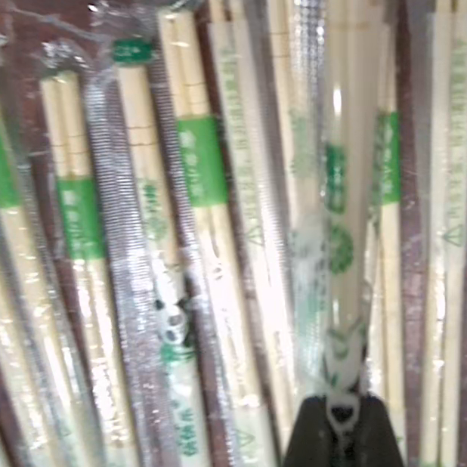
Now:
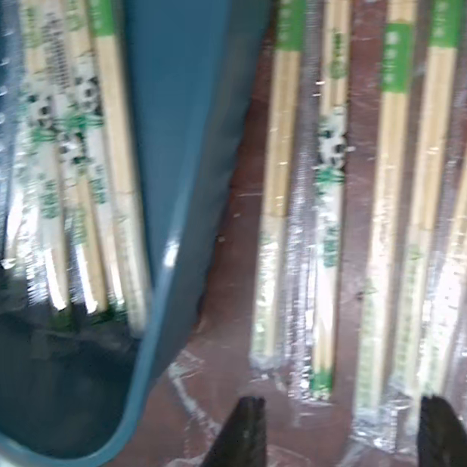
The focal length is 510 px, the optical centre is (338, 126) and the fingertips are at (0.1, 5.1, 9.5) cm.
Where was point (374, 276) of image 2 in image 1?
[37, 459]
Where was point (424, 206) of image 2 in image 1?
[55, 378]
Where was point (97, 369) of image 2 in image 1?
out of view
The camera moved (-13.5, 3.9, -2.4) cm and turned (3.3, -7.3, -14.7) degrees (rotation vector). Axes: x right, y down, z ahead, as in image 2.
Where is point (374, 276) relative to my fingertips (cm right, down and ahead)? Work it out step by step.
Match in image 1: (37, 459)
Lens distortion: small
Without the rotation = (37, 459) rotated by (-3.3, 7.3, 14.7) degrees = (37, 398)
Shift in x = 37 − 374 = -337 px
Pixels from centre = 37 − 338 = -301 px
Depth = (focal length × move right − pixels from centre × move ahead) ÷ shift = (510 × (-13.5) − (-301) × (-2.4)) ÷ (-337) = (-6885 − 722.4) ÷ (-337) = -7607.4 ÷ (-337) = 22.6 cm
Right of the camera ≈ 1.6 cm
Down from the camera ≈ 6.2 cm
From the fingertips = (right, down, depth) − fingertips = (1.6, 6.2, 22.6) − (0.1, 5.1, 9.5) = (1.5, 1.1, 13.1) cm
Between the fingers? no
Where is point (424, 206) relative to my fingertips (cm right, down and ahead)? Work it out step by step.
Match in image 1: (55, 378)
Lens distortion: small
Without the rotation = (55, 378) rotated by (-3.3, 7.3, 14.7) degrees = (74, 327)
Shift in x = 74 − 424 = -350 px
Pixels from centre = 74 − 338 = -264 px
Depth = (focal length × move right − pixels from centre × move ahead) ÷ shift = (510 × (-13.5) − (-264) × (-2.4)) ÷ (-350) = (-6885 − 633.6) ÷ (-350) = -7518.6 ÷ (-350) = 21.5 cm
Right of the camera ≈ 3.6 cm
Down from the camera ≈ 3.2 cm
From the fingertips = (right, down, depth) − fingertips = (3.6, 3.2, 21.5) − (0.1, 5.1, 9.5) = (3.5, -1.9, 12.0) cm
Between the fingers? no
